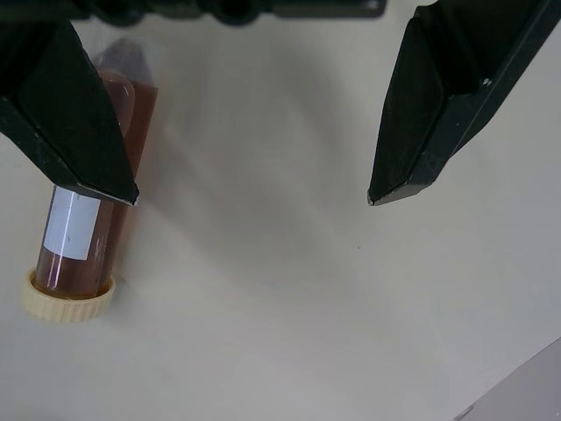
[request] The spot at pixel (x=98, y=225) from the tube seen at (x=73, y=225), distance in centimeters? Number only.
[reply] 0.8
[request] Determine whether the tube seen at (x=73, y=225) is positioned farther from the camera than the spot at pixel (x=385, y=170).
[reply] Yep
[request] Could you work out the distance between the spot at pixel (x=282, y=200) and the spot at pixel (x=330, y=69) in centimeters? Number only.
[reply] 6.1
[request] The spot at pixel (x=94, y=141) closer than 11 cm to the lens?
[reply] Yep
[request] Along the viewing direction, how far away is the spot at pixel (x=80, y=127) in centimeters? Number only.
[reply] 7.4
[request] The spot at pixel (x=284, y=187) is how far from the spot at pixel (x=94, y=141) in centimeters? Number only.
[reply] 9.2
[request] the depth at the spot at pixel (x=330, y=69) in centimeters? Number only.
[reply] 14.1
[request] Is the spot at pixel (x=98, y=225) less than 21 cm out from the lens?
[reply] Yep
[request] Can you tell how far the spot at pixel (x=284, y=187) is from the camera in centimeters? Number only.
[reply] 16.0
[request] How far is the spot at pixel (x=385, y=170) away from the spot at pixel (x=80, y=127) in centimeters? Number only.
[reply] 7.2
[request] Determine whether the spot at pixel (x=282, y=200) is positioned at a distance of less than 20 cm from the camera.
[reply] Yep
